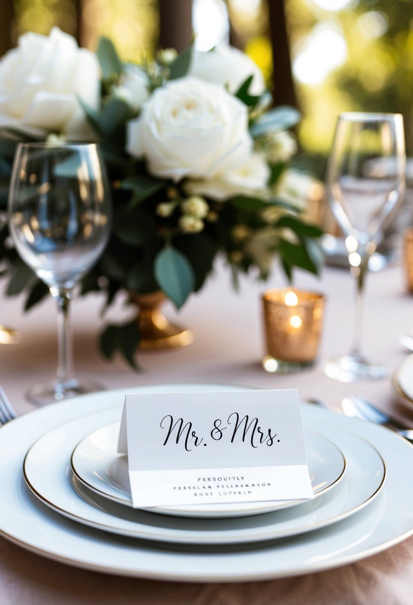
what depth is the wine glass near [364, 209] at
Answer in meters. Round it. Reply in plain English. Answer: Along the camera's viewing axis, the wine glass near [364, 209] is 0.83 meters out.
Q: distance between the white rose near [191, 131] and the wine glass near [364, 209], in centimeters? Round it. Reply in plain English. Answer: The real-world distance between the white rose near [191, 131] and the wine glass near [364, 209] is approximately 16 centimeters.
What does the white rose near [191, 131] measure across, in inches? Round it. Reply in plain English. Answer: In reality, the white rose near [191, 131] is 4 inches wide.
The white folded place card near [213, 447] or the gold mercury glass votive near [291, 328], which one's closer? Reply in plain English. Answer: Of the gold mercury glass votive near [291, 328] and the white folded place card near [213, 447], nearest the camera position is the white folded place card.
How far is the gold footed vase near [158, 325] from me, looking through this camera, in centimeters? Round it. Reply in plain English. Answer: Seen from the camera, the gold footed vase near [158, 325] lies at a depth of 90 centimeters.
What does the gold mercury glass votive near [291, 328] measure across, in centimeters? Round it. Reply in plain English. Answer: The real-world width of the gold mercury glass votive near [291, 328] is close to 5 centimeters.
